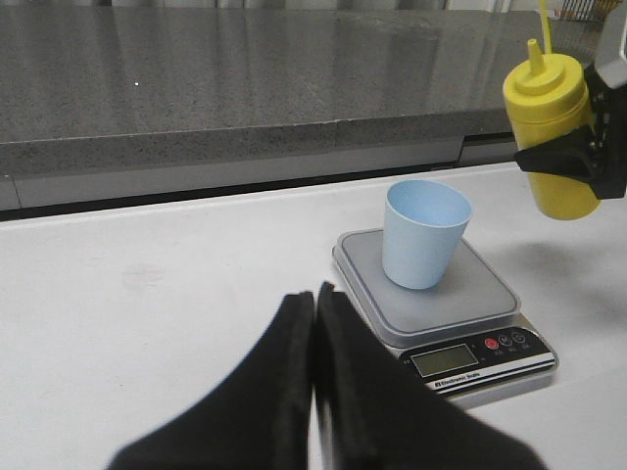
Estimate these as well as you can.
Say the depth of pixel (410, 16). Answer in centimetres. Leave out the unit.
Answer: 116.8
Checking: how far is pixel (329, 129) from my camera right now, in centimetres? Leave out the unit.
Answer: 60.7
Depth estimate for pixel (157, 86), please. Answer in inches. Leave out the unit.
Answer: 25.5
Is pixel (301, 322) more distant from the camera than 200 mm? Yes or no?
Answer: no
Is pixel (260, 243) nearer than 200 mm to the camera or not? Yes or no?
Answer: no
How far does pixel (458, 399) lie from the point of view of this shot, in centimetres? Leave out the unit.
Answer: 38.2
